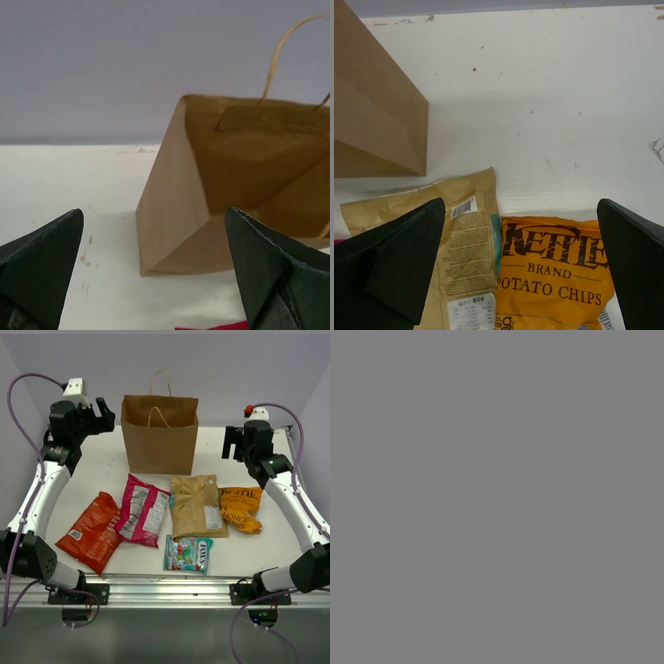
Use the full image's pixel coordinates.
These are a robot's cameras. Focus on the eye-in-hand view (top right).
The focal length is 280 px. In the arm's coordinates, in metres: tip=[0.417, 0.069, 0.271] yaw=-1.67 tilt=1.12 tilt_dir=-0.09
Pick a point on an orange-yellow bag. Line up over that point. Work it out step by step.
Orange-yellow bag: pixel (559, 280)
Spot straight below the gripper: (523, 226)
Error right in the image ≈ 0.043 m
Error up in the image ≈ -0.064 m
Image right, in the arm's axes = (cos(yaw), sin(yaw)) = (cos(-1.67), sin(-1.67)) = (-0.099, -0.995)
Image up, in the arm's axes = (-sin(yaw), cos(yaw)) = (0.995, -0.099)
Move = error right × image right + error up × image up = 0.043 × (-0.099, -0.995) + (-0.064) × (0.995, -0.099) = (-0.068, -0.036) m
Target = tip + move = (0.417, 0.069) + (-0.068, -0.036) = (0.349, 0.033) m
Length of the move = √((-0.068)² + (-0.036)²) = 0.077 m
Lined up before the move (within 0.02 m)? 0.077 ≥ 0.02, so no
